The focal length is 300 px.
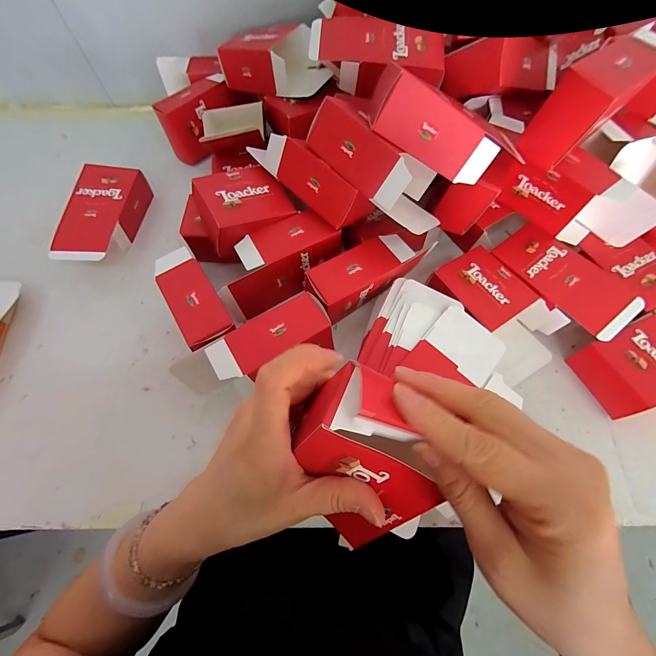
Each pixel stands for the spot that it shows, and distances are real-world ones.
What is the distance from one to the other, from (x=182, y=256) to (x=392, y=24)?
0.383 metres

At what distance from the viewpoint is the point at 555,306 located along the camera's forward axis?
36.7cm

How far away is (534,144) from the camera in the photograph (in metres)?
0.328

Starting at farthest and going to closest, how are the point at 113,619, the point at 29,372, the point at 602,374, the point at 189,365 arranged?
the point at 29,372
the point at 602,374
the point at 189,365
the point at 113,619

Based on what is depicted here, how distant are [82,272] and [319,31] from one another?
0.459 metres

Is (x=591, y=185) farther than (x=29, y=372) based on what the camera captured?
No

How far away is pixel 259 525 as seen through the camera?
171mm

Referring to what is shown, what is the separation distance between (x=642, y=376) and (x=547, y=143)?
267mm

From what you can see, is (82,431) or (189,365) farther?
(82,431)

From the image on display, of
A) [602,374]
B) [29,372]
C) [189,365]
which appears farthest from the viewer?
[29,372]

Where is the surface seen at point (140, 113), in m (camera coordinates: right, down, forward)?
(-0.384, -0.438, 0.622)

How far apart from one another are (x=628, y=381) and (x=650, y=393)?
0.021 metres

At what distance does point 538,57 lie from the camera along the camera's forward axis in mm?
375

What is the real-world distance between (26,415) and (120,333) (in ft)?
0.446

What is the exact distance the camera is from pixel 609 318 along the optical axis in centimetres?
35.4

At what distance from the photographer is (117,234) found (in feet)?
1.394

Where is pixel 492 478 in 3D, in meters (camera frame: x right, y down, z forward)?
(0.068, 0.062, 0.125)

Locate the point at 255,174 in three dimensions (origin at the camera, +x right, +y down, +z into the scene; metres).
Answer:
(-0.092, -0.194, 0.385)

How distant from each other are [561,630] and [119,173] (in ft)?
2.014

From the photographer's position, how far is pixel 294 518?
0.568ft

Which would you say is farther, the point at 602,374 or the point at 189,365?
the point at 602,374

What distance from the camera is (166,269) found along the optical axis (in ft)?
1.149

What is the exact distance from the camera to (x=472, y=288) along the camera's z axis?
0.375m
